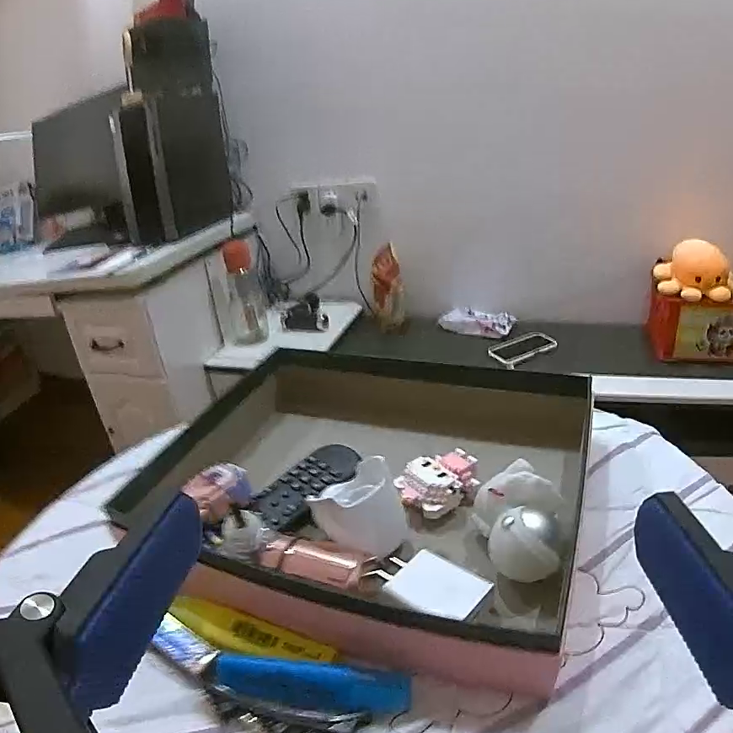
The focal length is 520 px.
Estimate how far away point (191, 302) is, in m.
1.16
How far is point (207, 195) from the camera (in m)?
1.24
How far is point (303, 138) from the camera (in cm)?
130.0
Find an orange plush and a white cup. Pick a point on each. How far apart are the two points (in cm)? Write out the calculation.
Orange plush: pixel (699, 270), depth ≈ 102.1 cm
White cup: pixel (366, 514), depth ≈ 28.2 cm
Offset in the image plane ≈ 71.2 cm
Depth offset = 102.1 - 28.2 = 73.9 cm
Distance = sqrt(offset in the image plane^2 + depth offset^2) = sqrt(71.2^2 + 73.9^2) = 102.6 cm
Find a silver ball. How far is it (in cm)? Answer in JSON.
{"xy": [527, 535], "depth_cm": 26.1}
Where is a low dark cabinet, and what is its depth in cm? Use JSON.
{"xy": [678, 362], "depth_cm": 110.3}
